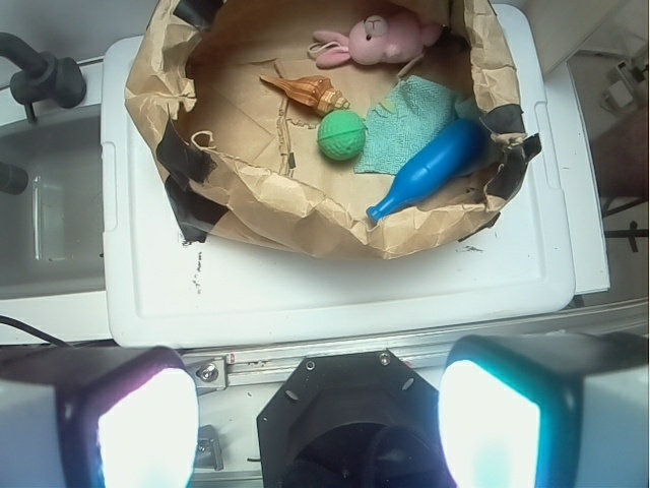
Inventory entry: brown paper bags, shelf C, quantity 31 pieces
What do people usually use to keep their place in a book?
A bookmark

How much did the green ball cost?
The photo doesn't show what the ball cost, so I can't tell.

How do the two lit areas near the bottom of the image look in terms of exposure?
Overexposed, glowing white

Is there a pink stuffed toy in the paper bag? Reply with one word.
Yes

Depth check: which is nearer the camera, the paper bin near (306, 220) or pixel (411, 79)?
The paper bin near (306, 220)

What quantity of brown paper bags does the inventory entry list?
31 pieces

